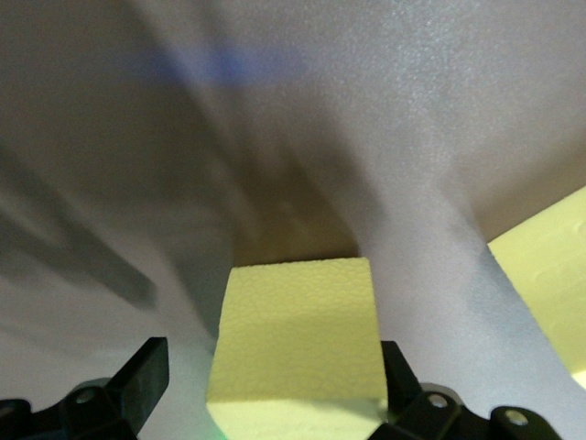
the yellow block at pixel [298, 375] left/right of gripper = right
